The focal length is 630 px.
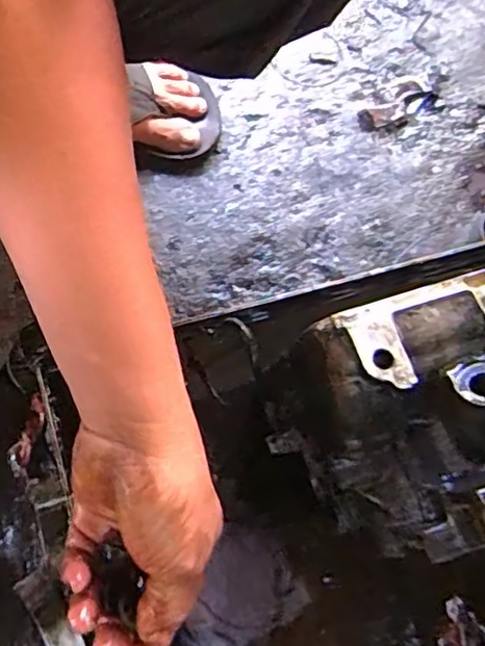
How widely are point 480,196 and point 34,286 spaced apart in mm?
475

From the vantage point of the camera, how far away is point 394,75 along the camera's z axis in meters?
0.65

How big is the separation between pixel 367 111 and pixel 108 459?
0.46 m

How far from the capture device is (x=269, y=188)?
0.59 m

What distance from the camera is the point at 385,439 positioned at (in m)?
0.36

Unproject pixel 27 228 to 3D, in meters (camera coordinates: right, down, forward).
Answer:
(-0.100, -0.044, 0.278)

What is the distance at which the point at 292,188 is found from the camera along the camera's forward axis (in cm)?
59.7

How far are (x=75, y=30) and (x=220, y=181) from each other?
0.34m

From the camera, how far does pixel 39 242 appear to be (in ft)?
0.92

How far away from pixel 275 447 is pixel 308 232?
0.20 m

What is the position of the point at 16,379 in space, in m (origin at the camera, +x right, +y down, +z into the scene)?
(-0.179, 0.043, 0.489)

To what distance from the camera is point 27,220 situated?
276mm

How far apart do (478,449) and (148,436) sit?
0.533 feet

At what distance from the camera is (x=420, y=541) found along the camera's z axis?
34.4 centimetres

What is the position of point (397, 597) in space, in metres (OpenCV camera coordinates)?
(0.104, 0.191, 0.527)

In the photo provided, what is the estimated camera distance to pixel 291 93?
24.48 inches

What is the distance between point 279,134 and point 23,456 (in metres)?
0.37

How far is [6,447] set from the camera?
0.48m
